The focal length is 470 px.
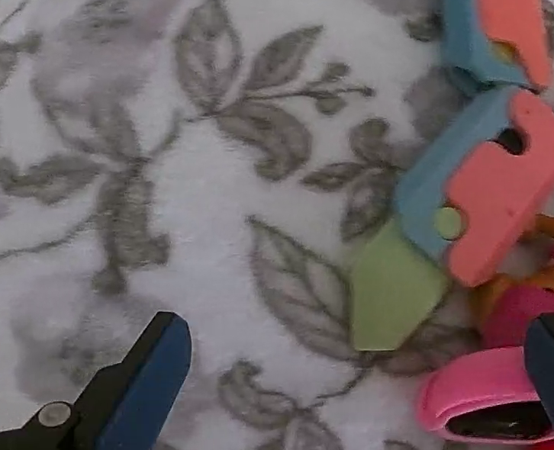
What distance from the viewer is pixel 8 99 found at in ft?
0.541

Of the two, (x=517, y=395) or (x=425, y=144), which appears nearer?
(x=517, y=395)

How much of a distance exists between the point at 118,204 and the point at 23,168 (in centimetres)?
4.4

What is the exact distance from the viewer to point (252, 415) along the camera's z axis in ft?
0.480

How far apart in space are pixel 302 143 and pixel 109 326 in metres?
0.092

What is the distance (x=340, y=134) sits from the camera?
0.160m

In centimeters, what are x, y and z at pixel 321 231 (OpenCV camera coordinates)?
(1.5, 0.2, 15.5)

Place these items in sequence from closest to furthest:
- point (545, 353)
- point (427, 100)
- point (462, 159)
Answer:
1. point (545, 353)
2. point (462, 159)
3. point (427, 100)

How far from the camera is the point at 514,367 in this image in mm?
109

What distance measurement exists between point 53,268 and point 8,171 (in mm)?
43

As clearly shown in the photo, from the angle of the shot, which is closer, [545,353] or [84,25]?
[545,353]

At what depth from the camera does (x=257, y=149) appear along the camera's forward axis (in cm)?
16.0

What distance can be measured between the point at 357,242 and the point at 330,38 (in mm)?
77

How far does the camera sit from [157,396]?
0.315ft

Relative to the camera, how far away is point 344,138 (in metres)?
0.160

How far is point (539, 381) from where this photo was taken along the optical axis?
0.094m

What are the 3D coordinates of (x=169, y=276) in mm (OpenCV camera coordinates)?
(-36, 17, 154)

